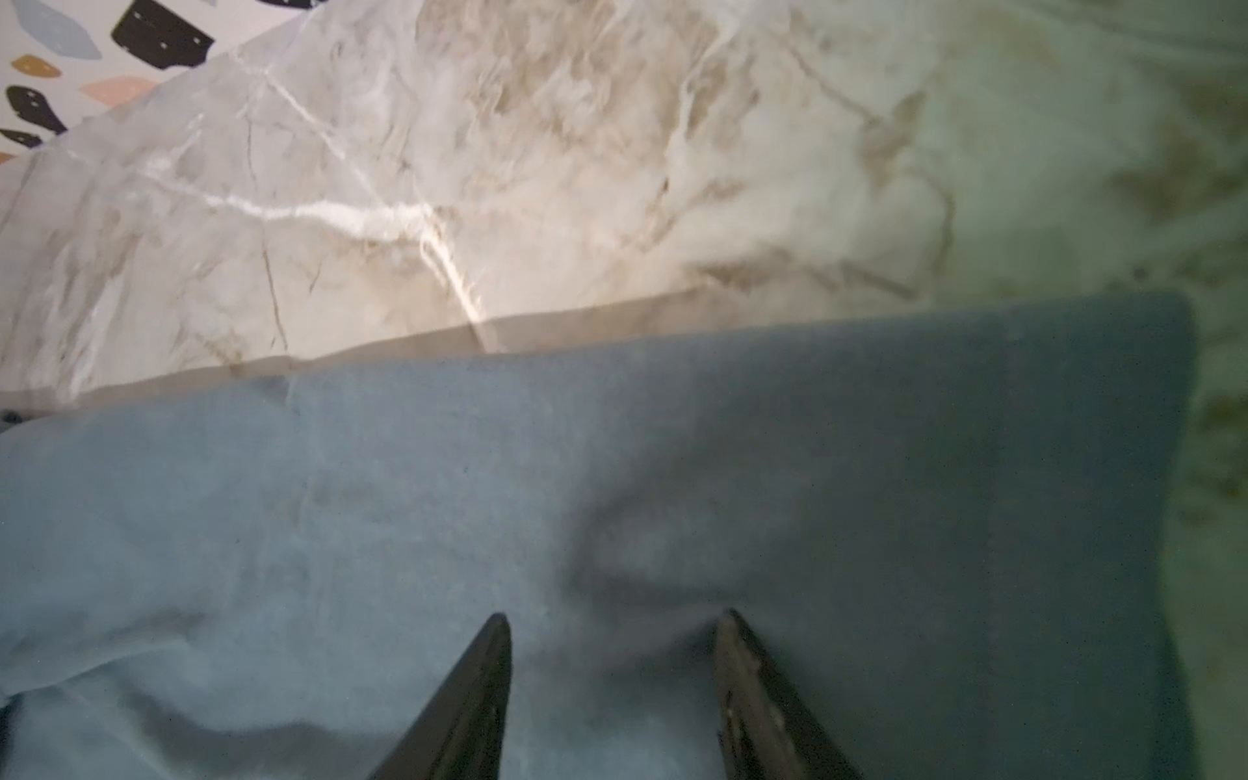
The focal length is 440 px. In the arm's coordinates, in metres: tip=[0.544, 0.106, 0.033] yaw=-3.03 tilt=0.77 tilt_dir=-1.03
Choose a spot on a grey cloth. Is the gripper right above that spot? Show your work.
Grey cloth: pixel (878, 439)
Where the gripper would land: (626, 622)
Error right in the image ≈ 0.057 m
Error up in the image ≈ 0.038 m
Image right, in the arm's axes = (cos(yaw), sin(yaw)) = (cos(-3.03), sin(-3.03)) = (-0.994, -0.111)
Image up, in the arm's axes = (-sin(yaw), cos(yaw)) = (0.111, -0.994)
Move = error right × image right + error up × image up = 0.057 × (-0.994, -0.111) + 0.038 × (0.111, -0.994) = (-0.052, -0.044) m
Goal = tip + move = (0.544, 0.106) + (-0.052, -0.044) = (0.492, 0.062) m
Length of the move = √((-0.052)² + (-0.044)²) = 0.068 m
Lined up (within 0.02 m)? 0.068 ≥ 0.02, so no
